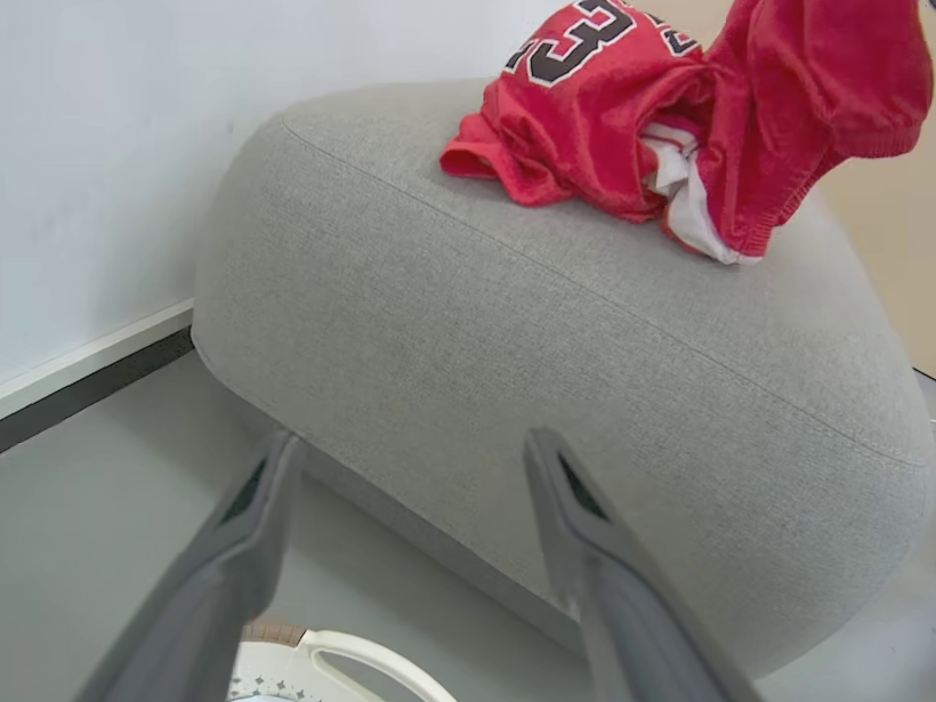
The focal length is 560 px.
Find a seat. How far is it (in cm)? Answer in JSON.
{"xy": [581, 344], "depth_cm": 34.6}
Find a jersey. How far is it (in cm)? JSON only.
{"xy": [567, 95], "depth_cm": 34.9}
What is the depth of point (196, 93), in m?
0.479
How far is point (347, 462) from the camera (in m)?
0.461
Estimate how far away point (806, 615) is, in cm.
35.3
